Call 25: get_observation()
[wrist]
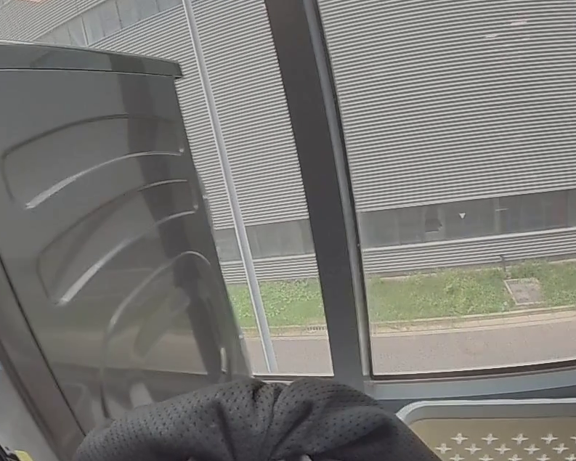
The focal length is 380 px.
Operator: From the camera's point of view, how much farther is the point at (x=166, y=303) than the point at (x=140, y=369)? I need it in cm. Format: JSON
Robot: {"result_cm": 6.9}
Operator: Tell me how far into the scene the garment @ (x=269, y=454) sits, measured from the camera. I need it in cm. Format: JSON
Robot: {"result_cm": 7.8}
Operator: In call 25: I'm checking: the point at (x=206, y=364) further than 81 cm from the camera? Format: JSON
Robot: {"result": false}
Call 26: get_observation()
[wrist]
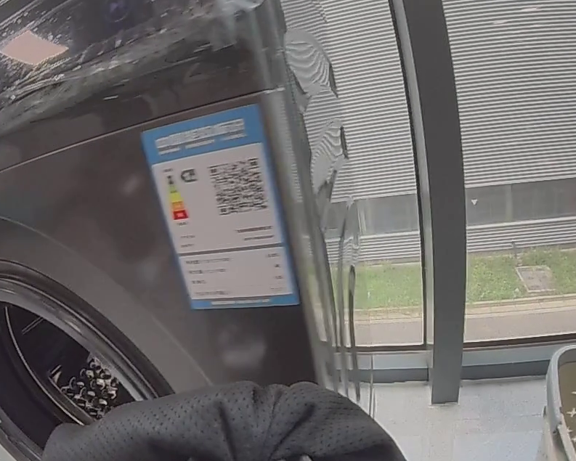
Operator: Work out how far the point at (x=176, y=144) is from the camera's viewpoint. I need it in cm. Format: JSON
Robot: {"result_cm": 19.0}
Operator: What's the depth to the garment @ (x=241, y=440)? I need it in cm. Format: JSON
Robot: {"result_cm": 7.3}
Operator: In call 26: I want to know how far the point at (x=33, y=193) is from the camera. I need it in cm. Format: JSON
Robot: {"result_cm": 22.4}
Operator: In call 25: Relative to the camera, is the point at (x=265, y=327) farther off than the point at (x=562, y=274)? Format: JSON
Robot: {"result": true}
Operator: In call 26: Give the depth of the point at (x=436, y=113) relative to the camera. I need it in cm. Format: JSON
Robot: {"result_cm": 62.9}
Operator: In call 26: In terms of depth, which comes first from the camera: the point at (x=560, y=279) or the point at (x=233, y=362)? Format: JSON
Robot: {"result": "point at (x=233, y=362)"}
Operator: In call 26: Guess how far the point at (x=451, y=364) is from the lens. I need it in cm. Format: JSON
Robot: {"result_cm": 79.2}
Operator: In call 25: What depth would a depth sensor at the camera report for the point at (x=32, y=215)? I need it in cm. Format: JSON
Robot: {"result_cm": 25.1}
